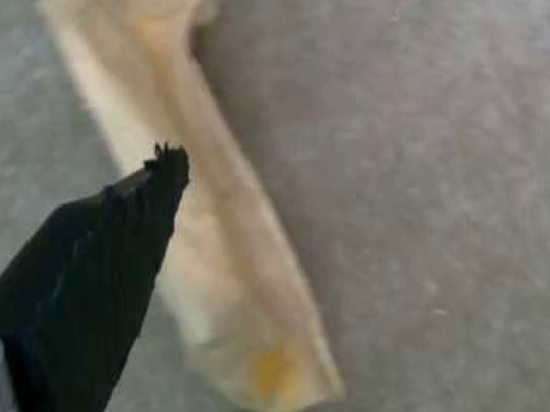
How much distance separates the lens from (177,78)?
0.23 meters

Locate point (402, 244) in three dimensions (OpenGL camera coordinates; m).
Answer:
(0.069, -0.016, -0.260)

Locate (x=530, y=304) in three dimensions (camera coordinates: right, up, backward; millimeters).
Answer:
(136, -40, -249)

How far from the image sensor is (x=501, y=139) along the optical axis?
26.8 cm

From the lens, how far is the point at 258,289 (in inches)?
8.39

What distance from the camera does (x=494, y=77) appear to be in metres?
0.28

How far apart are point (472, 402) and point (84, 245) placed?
214 mm

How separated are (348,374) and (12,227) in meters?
0.18

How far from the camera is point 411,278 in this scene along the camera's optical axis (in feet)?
0.84

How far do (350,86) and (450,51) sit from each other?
0.209 ft

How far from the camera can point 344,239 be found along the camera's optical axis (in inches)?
10.33

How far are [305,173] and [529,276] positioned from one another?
0.13 meters

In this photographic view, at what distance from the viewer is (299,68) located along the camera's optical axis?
28.3 centimetres

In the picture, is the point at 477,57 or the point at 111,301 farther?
the point at 477,57

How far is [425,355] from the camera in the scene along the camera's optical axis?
24.8cm

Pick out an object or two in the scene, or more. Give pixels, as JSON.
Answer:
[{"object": "bag", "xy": [194, 206]}]

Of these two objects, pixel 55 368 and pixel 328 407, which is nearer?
pixel 55 368
